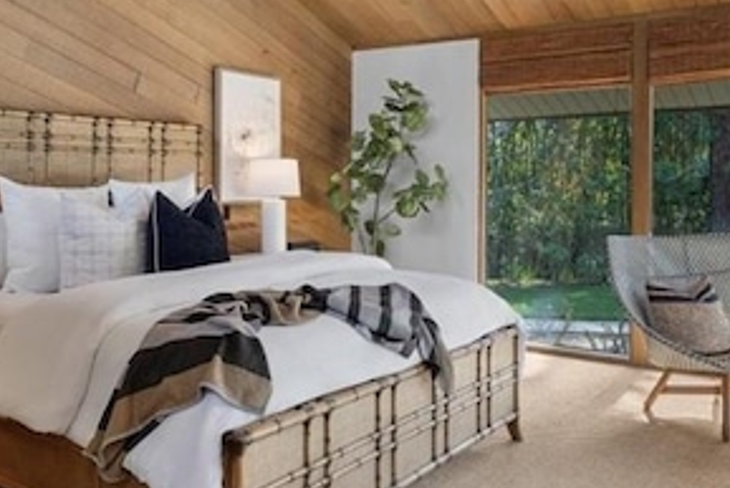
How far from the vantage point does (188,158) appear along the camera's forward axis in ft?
16.0

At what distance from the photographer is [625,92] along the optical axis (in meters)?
5.14

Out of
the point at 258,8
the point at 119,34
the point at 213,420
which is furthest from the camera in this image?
the point at 258,8

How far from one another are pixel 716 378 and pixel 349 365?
2.84 metres

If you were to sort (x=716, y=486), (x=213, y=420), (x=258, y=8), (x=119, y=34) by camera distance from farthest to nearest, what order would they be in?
1. (x=258, y=8)
2. (x=119, y=34)
3. (x=716, y=486)
4. (x=213, y=420)

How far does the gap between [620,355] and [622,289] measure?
1249 mm

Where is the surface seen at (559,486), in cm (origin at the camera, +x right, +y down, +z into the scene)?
(78, 96, 323)

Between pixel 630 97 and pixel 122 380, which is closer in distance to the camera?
pixel 122 380

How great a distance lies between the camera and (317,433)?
246 centimetres

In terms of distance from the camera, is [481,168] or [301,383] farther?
[481,168]

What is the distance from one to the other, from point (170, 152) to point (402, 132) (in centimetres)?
189

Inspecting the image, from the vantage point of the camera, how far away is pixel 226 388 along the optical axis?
2.18m

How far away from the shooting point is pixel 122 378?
2305mm

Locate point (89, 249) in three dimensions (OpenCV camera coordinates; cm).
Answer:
(-122, 2, 345)

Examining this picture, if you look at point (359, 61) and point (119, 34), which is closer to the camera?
point (119, 34)

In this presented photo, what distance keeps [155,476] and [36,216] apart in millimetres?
1814

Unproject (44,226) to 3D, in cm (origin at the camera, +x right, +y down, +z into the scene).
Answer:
(-145, -9, 351)

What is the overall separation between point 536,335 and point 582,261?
64 centimetres

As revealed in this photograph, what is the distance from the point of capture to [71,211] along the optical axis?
11.4 feet

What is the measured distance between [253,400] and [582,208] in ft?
12.3

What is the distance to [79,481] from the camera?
8.32 feet

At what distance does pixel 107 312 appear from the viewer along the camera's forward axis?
249 centimetres

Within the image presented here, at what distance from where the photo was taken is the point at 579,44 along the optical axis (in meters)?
5.20
